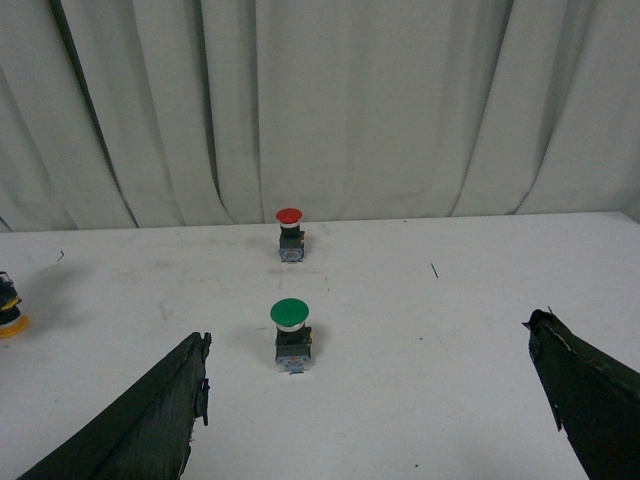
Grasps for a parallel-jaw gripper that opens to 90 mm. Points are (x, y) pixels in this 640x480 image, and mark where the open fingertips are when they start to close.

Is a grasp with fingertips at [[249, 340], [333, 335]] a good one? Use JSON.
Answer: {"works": true}

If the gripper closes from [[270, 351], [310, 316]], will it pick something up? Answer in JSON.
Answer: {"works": true}

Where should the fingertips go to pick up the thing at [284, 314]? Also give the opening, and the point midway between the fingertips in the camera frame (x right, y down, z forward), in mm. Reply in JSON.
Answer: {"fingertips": [[263, 332], [320, 332]], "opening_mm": 60, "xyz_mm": [-30, 91, 414]}

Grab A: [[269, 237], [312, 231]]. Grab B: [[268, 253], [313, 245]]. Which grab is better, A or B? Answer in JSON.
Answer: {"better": "A", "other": "misses"}

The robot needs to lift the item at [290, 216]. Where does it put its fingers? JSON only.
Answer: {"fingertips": [[271, 233], [309, 230]]}

